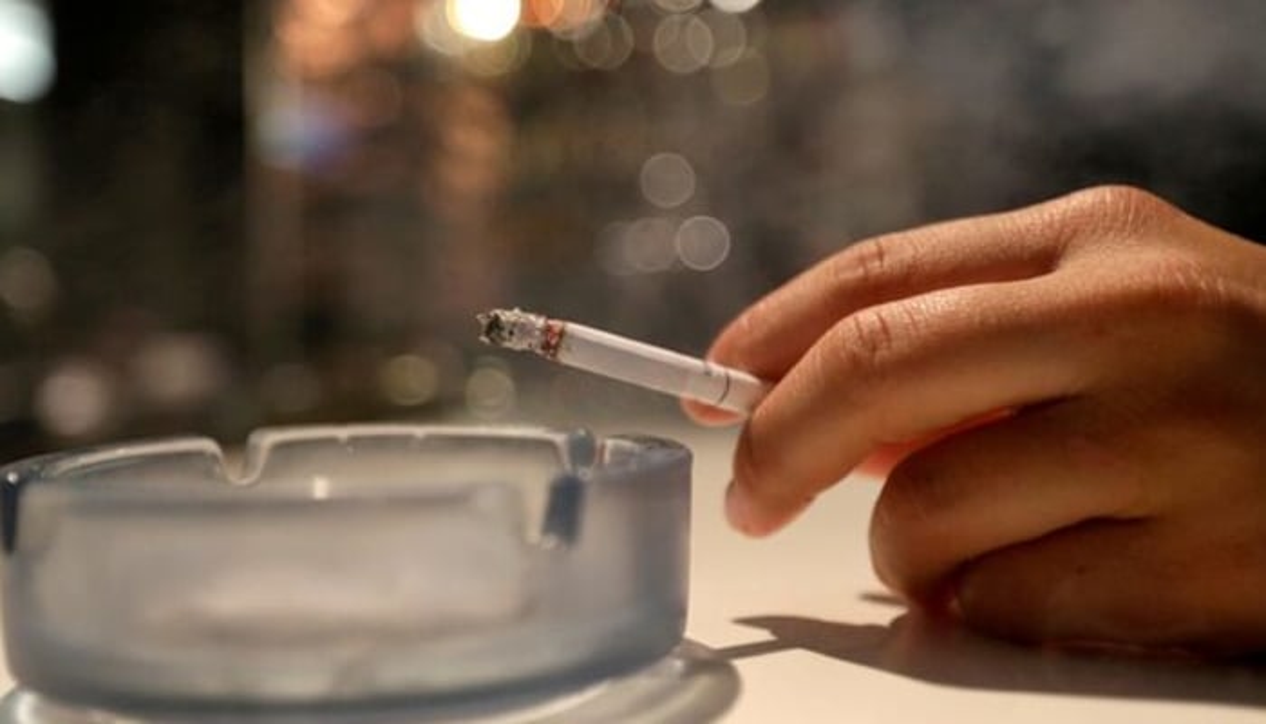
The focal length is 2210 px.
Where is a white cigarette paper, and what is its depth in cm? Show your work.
Pixel: (623, 357)
Opposite edges: (478, 317), (760, 397)
Size in the image = √((760 − 478)² + (397 − 317)²) = 293 px
Actual size ≈ 5.5 cm
Distance = focal length × actual size ÷ size in the image = 2210 × 5.5 ÷ 293 = 41.5 cm
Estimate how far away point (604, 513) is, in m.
0.36
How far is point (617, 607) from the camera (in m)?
0.36
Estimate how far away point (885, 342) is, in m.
0.39
